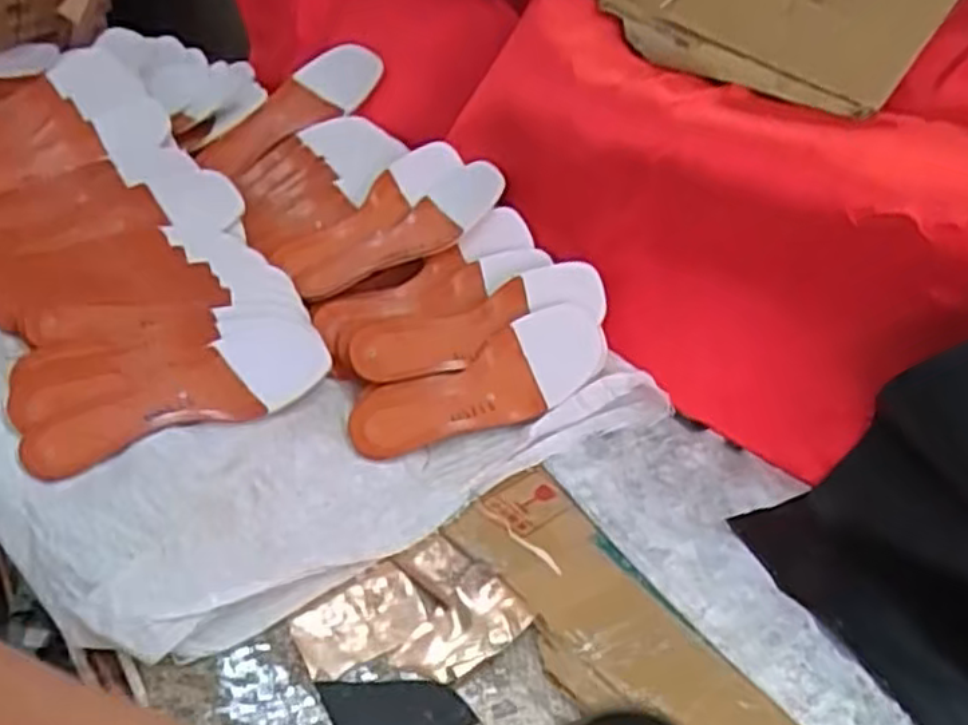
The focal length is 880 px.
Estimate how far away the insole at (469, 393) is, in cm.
73.2
